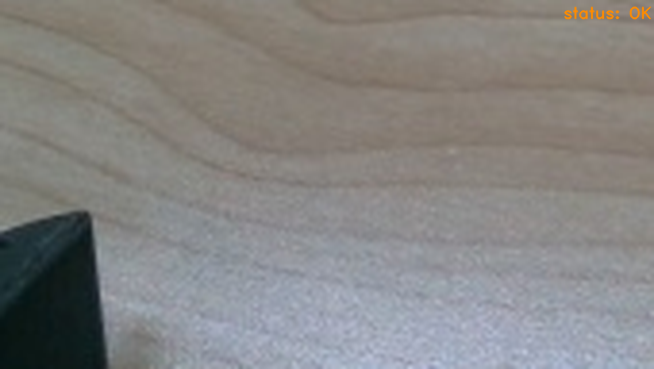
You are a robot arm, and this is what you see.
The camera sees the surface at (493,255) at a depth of 10.7 cm.
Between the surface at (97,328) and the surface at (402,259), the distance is 3.8 cm.
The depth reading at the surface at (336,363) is 10.1 cm.
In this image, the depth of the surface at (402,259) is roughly 10.8 cm.
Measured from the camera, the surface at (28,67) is 12.6 cm away.
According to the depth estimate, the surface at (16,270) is 7.6 cm from the camera.
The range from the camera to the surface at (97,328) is 9.2 cm.
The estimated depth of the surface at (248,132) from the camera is 11.8 cm.
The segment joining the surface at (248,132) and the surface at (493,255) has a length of 3.8 cm.
